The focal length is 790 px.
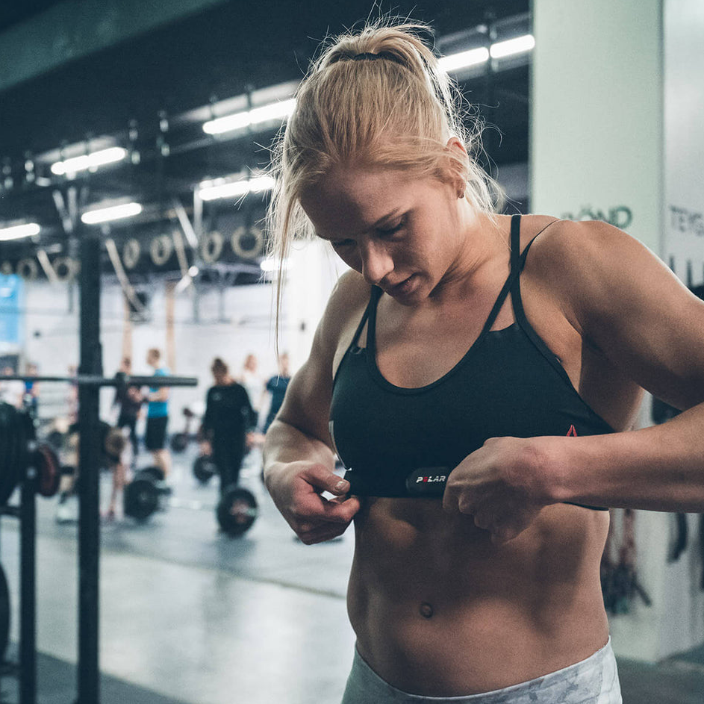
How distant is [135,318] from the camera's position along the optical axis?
40.3 ft

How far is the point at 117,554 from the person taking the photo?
507 centimetres

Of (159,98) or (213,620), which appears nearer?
(213,620)

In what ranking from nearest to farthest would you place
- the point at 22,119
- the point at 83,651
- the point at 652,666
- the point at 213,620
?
1. the point at 83,651
2. the point at 652,666
3. the point at 213,620
4. the point at 22,119

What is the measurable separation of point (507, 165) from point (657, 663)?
22.2 feet

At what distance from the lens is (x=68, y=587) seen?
433cm

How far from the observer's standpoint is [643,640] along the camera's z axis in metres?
3.10

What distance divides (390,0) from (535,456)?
157 inches

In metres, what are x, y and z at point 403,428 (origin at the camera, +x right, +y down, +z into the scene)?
(0.05, 0.08, 0.80)

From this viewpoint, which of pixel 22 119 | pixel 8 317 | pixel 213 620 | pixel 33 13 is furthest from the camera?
pixel 8 317

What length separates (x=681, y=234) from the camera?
3.13 m

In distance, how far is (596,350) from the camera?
771 mm

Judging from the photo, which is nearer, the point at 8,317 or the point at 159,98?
the point at 159,98

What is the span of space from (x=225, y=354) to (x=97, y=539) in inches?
502

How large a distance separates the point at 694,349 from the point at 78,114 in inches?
254

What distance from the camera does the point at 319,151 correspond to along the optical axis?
78 cm

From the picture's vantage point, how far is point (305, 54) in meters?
5.13

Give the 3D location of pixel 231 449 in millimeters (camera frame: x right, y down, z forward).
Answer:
(-916, 735, 6018)

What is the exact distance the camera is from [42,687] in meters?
2.92

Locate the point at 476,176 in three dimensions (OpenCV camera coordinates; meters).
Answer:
(0.14, -0.20, 0.89)

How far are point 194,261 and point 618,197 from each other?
8.80 m

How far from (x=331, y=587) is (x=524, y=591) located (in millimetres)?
3582

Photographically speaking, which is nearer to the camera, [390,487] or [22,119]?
[390,487]
